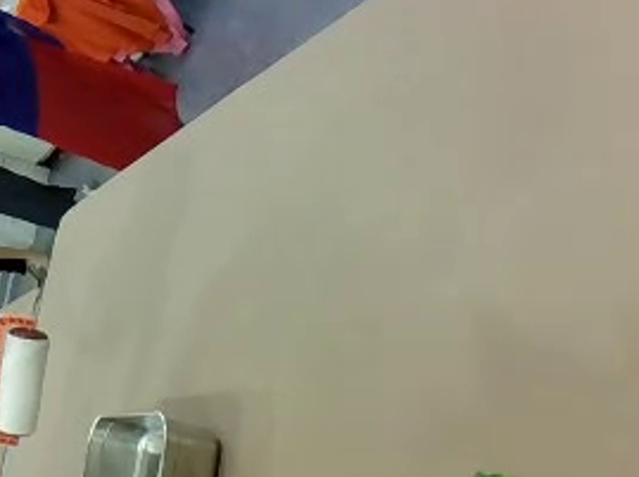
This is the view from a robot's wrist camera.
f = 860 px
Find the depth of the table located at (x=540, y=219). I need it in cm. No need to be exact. It's 47 cm away.
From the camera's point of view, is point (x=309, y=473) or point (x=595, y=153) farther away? Point (x=309, y=473) is deeper.
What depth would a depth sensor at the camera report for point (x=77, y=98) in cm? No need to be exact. Close to 248 cm.
